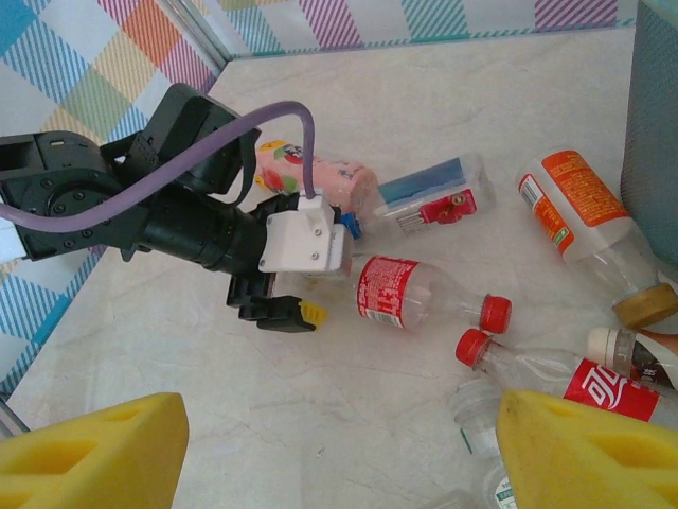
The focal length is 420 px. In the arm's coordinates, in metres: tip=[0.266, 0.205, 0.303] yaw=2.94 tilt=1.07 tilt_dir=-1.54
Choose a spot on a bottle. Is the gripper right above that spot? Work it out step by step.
Bottle: pixel (599, 241)
Going straight down, the gripper lands at: (480, 483)
Offset right in the picture ≈ 0.118 m
Offset up in the picture ≈ 0.160 m
Picture right, in the arm's axes = (cos(yaw), sin(yaw)) = (cos(2.94), sin(2.94)) = (-0.980, 0.200)
Picture up, in the arm's axes = (-sin(yaw), cos(yaw)) = (-0.200, -0.980)
Move = offset right · picture right + offset up · picture up = 0.118 · (-0.980, 0.200) + 0.160 · (-0.200, -0.980) = (-0.148, -0.133) m
Goal = tip + move = (0.266, 0.205) + (-0.148, -0.133) = (0.118, 0.072) m
Distance to move = √((-0.148)² + (-0.133)²) = 0.199 m
Lined up (within 0.02 m)? 0.199 ≥ 0.02, so no
